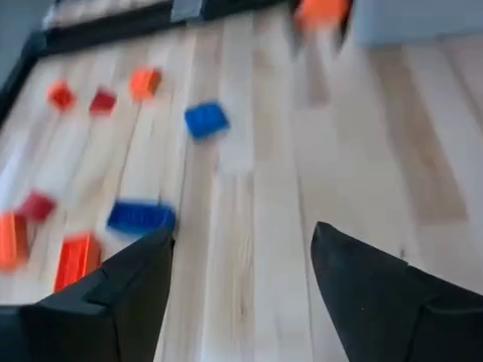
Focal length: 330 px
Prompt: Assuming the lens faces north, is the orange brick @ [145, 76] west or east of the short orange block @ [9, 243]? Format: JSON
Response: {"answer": "east"}

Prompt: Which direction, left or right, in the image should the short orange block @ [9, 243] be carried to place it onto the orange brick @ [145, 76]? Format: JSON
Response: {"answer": "right"}

